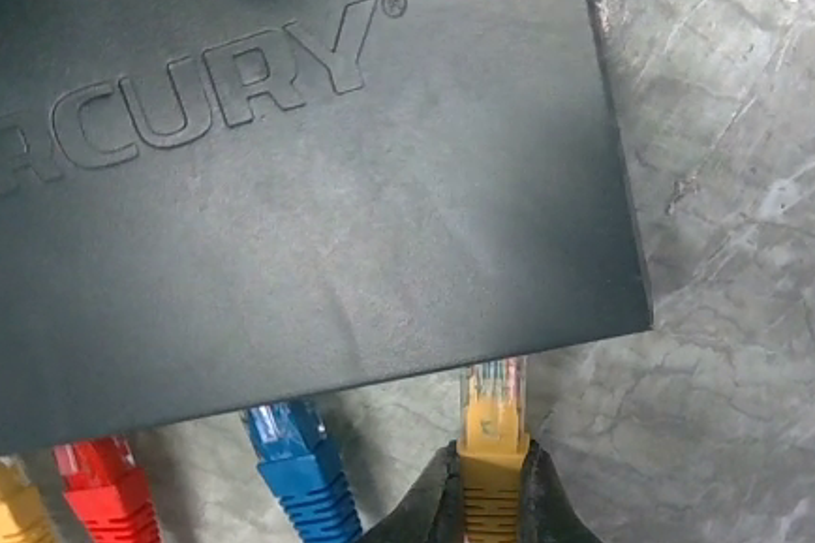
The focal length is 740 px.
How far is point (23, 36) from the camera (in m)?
0.113
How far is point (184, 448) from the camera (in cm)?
16.3
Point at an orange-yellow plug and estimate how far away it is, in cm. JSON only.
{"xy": [4, 519], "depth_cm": 16.0}
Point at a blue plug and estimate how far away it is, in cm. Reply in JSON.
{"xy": [301, 463], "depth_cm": 14.3}
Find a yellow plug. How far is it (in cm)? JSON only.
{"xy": [491, 444], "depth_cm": 13.5}
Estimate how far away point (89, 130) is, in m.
0.116
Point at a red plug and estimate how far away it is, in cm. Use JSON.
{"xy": [107, 500], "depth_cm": 15.3}
